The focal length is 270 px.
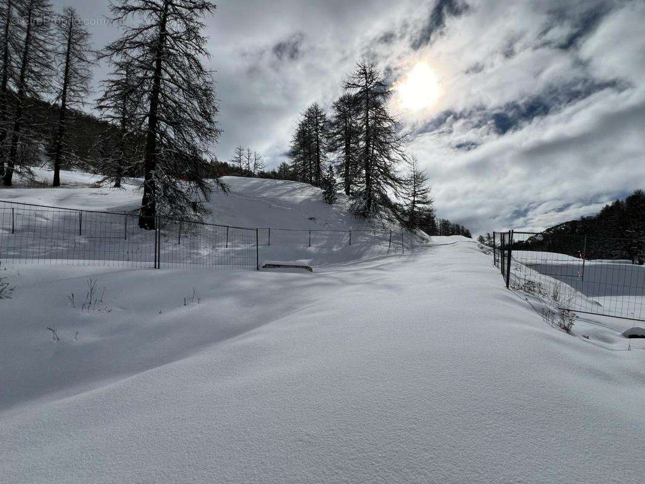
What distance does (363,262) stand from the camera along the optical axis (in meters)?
13.7

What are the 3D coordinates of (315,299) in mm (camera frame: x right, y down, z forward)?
(-136, 1131, 5250)

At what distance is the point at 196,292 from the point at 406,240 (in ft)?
57.4

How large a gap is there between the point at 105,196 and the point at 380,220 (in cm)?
1875

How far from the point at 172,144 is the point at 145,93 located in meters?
2.20

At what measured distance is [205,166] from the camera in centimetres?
1316

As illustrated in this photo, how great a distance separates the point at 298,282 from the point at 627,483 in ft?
18.8

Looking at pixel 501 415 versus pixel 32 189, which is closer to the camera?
pixel 501 415

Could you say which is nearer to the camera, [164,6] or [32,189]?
[164,6]

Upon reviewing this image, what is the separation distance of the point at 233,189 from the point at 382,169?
12.5m

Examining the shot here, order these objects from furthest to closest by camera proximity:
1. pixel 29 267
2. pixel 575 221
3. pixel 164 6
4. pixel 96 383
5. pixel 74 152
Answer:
pixel 74 152, pixel 164 6, pixel 575 221, pixel 29 267, pixel 96 383

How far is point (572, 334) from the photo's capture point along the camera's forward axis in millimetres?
4145

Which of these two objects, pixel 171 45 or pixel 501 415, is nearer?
pixel 501 415

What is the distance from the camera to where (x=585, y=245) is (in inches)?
357

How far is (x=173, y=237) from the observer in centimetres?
1266

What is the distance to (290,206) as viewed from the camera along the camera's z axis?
69.5 ft

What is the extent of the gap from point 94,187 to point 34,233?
13.3 meters

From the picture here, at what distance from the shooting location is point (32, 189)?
15.5 metres

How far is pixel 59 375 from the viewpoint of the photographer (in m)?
2.87

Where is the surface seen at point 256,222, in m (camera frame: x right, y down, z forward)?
(-4.27, -1.23, 17.30)

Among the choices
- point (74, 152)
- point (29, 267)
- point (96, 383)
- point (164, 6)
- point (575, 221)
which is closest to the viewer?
point (96, 383)

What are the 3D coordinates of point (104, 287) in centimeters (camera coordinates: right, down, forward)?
(-389, 82, 480)

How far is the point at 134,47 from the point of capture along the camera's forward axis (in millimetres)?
11602
